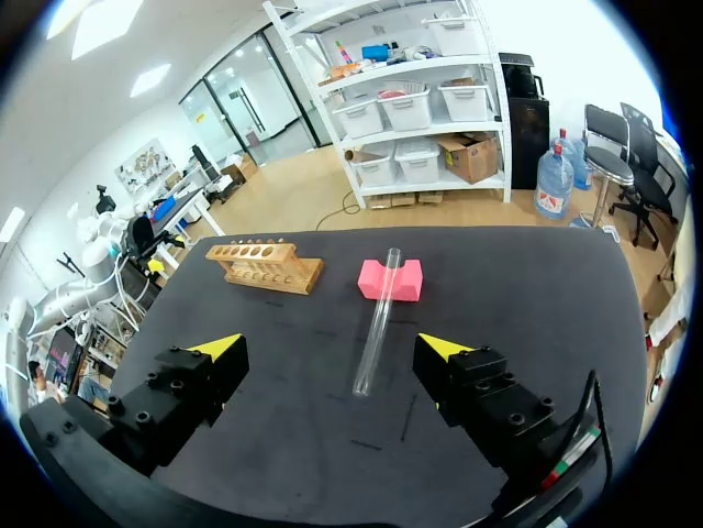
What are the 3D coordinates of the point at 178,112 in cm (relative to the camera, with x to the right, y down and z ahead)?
(-343.6, -310.2, 342.7)

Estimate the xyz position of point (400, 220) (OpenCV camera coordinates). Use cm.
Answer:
(44.5, -24.9, 158.7)

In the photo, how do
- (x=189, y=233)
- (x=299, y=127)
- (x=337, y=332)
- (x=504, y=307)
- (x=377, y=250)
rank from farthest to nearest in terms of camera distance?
(x=299, y=127), (x=189, y=233), (x=377, y=250), (x=337, y=332), (x=504, y=307)

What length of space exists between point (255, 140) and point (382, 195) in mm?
3526

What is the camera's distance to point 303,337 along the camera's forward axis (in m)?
0.32

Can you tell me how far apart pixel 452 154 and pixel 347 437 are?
5.243 ft

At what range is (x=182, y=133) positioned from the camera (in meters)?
3.64

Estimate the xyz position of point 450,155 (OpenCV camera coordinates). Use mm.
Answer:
(768, -677, 1330)

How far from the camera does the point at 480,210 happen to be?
133.6 cm

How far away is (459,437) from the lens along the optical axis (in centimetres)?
15.8

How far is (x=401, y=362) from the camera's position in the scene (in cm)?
24.7

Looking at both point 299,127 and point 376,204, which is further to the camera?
point 299,127

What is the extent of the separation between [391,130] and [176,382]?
1.52 metres

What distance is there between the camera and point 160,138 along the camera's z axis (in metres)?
3.23

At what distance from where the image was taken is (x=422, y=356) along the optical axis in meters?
0.09

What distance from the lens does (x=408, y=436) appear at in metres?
0.18

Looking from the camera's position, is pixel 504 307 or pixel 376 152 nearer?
pixel 504 307

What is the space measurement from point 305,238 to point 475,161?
4.216ft

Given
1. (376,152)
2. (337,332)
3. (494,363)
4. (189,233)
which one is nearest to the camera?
(494,363)

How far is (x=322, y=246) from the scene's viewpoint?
0.45 meters

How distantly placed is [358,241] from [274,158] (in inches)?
170.10

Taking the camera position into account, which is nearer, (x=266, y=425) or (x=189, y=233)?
(x=266, y=425)

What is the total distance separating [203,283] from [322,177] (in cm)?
228.2
